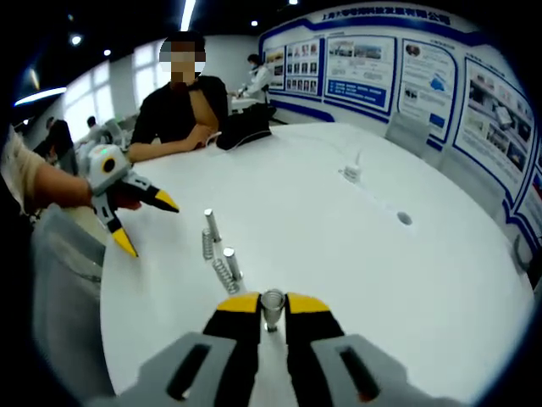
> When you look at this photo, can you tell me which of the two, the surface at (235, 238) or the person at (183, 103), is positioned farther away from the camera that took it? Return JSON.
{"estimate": "person at (183, 103)"}
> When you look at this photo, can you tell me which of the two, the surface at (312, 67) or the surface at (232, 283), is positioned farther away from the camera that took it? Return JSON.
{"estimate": "surface at (312, 67)"}
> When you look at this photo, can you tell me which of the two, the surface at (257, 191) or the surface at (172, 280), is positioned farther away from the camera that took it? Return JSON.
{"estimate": "surface at (257, 191)"}
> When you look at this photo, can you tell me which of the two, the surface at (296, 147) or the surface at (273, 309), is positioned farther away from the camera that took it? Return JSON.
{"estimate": "surface at (296, 147)"}
